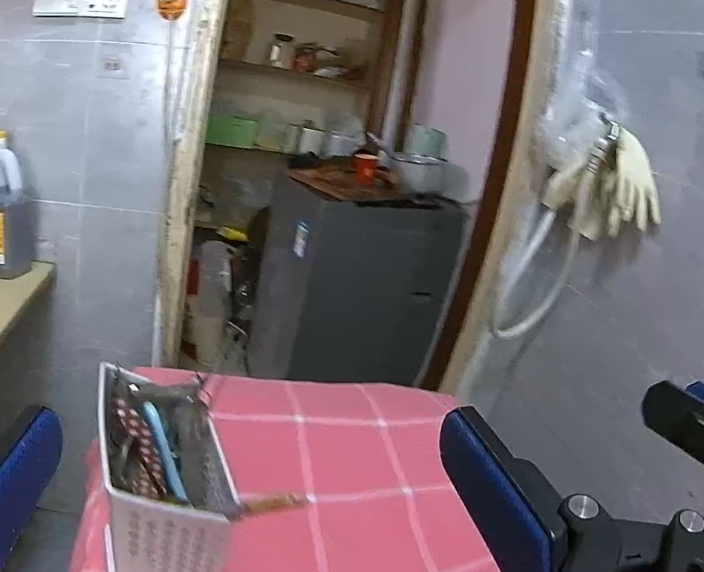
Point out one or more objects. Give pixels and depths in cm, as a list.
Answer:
- pink checked cloth [356,520]: 40.7 cm
- white perforated utensil basket [167,550]: 21.5 cm

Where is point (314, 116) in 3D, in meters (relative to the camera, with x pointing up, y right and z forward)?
(0.806, -0.156, 2.078)

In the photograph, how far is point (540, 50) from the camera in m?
0.873

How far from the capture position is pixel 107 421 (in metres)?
0.237

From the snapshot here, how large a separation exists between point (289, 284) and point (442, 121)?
33.47 inches

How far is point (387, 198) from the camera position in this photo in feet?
4.303

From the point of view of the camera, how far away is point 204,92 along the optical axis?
71.0cm

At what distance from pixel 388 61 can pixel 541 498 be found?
6.987ft

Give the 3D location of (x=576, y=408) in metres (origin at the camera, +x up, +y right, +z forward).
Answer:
(-0.260, 0.502, 0.890)

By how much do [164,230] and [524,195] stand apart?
760 millimetres

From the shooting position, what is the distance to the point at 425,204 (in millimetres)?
1379

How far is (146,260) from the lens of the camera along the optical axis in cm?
77.8

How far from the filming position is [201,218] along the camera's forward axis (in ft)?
6.613

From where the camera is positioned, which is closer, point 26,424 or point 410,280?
point 26,424

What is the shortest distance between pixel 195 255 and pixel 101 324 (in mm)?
941

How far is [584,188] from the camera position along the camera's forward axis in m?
0.813

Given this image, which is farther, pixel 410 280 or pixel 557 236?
pixel 410 280

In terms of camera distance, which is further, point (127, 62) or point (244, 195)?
point (244, 195)
